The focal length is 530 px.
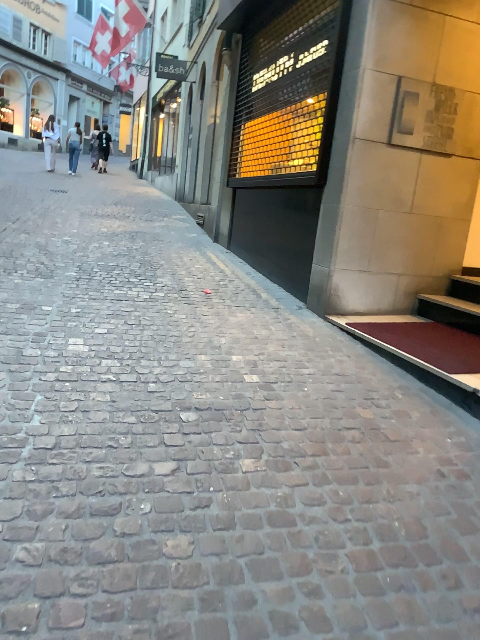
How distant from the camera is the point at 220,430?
7.66 ft

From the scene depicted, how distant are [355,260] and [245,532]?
9.86ft

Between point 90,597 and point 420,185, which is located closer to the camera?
point 90,597

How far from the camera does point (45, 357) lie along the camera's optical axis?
2869 mm

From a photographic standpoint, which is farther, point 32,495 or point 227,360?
point 227,360

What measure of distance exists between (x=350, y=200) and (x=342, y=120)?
642mm

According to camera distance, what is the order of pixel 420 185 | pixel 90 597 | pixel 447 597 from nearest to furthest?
1. pixel 90 597
2. pixel 447 597
3. pixel 420 185

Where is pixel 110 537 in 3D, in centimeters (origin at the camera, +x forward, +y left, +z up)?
(162, 39, -69)

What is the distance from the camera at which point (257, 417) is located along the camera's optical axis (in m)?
2.49

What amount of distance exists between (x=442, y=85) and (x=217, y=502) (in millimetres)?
3770

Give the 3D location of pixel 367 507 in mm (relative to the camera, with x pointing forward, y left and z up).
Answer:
(1917, -465, -705)

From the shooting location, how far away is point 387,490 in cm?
203

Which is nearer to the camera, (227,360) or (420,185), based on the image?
(227,360)

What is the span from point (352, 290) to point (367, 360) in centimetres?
110

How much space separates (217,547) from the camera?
1634mm

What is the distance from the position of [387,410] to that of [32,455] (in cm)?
170

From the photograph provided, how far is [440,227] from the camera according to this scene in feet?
14.7

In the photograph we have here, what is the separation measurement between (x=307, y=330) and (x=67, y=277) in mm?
2138

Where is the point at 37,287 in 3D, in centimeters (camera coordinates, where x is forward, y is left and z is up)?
(417, 159, 20)

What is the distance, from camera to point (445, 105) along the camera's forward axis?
4.22 m

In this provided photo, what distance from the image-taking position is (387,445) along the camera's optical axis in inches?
92.9

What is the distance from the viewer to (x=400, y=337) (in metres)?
3.67

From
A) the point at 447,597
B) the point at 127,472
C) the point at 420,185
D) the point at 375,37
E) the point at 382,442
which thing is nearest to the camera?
the point at 447,597
